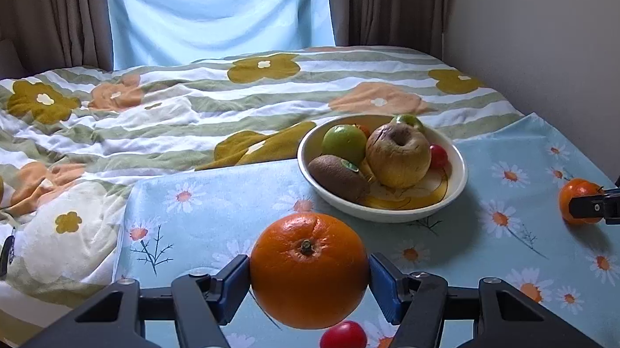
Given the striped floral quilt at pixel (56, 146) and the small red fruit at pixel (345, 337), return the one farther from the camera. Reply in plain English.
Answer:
Depth comparison of the striped floral quilt at pixel (56, 146) and the small red fruit at pixel (345, 337): the farther is the striped floral quilt.
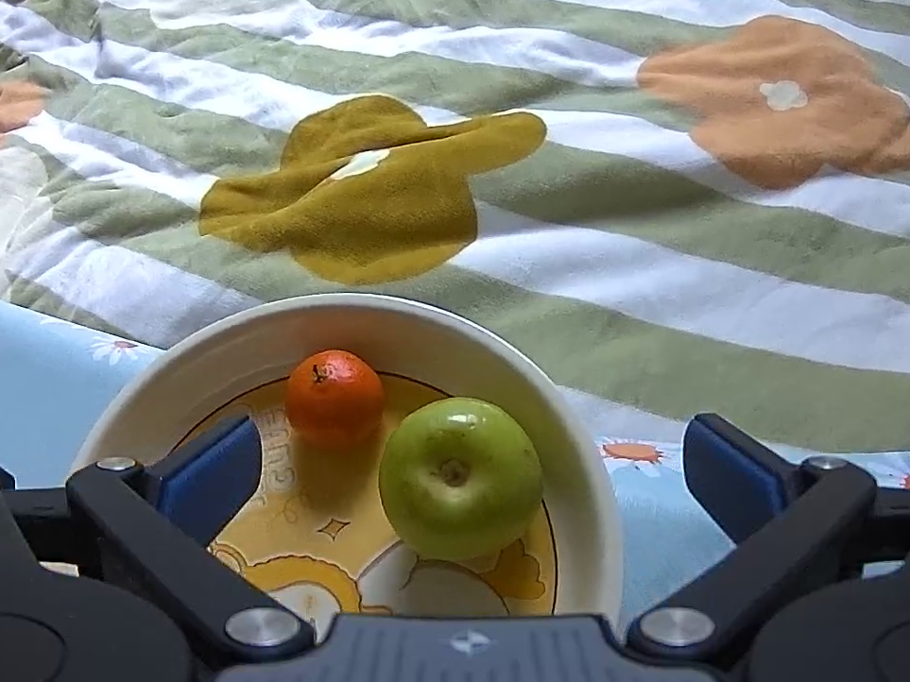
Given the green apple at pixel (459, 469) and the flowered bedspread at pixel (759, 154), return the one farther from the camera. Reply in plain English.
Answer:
Depth comparison of the green apple at pixel (459, 469) and the flowered bedspread at pixel (759, 154): the farther is the flowered bedspread.
